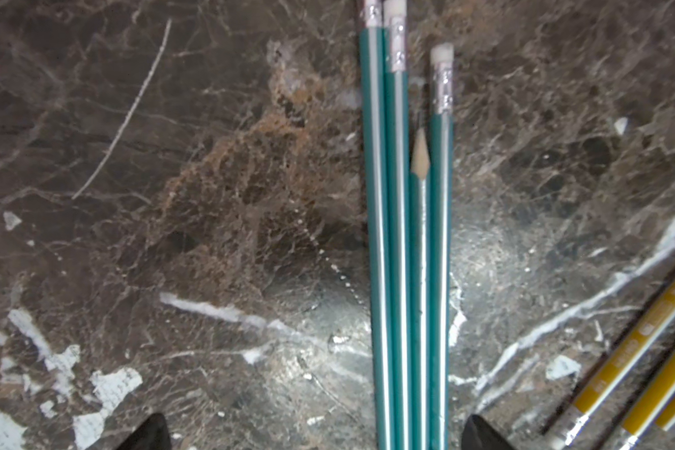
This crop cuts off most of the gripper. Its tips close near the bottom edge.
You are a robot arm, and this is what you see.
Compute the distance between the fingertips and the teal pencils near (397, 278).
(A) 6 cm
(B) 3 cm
A
